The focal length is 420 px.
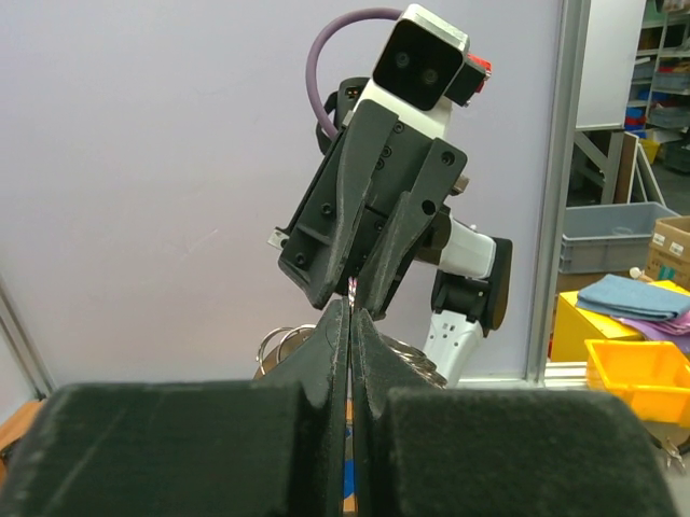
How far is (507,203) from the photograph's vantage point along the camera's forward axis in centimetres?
66.9

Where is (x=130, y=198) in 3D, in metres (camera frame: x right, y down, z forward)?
(-0.379, -0.109, 0.718)

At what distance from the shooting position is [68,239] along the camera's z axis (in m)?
0.758

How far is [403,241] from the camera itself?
0.638 feet

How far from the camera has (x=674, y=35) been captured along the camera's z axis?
188.22 inches

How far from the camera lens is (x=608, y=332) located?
1063 mm

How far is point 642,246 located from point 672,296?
872mm

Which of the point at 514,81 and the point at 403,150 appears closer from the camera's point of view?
the point at 403,150

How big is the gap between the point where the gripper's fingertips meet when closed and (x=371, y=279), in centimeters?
3.9

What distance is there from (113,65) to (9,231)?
381 millimetres

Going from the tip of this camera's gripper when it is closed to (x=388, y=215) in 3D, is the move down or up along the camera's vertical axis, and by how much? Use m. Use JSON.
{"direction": "up", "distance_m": 0.044}

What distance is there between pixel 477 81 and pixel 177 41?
54.7cm

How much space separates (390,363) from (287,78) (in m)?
0.615

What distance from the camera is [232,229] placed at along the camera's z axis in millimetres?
730

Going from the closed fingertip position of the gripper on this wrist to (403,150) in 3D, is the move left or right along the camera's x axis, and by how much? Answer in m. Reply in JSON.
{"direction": "right", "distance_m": 0.029}

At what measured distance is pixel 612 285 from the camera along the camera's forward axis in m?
1.206

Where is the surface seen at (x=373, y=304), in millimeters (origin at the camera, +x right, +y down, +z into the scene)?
(9, 17, 173)

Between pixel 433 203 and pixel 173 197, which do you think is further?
pixel 173 197

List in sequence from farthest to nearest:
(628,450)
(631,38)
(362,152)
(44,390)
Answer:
(631,38) > (44,390) > (362,152) > (628,450)

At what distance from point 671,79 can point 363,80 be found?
620.5 cm

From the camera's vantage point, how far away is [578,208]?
210.9cm

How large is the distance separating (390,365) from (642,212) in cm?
246.7

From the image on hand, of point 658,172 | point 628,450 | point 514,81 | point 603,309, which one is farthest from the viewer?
point 658,172

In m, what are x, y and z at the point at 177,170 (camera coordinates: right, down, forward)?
(-0.288, -0.151, 0.692)

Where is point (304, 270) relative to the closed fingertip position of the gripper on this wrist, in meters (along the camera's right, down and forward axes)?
(-0.023, -0.014, 0.066)

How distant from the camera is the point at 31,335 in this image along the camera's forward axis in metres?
0.855

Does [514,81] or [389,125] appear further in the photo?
[514,81]
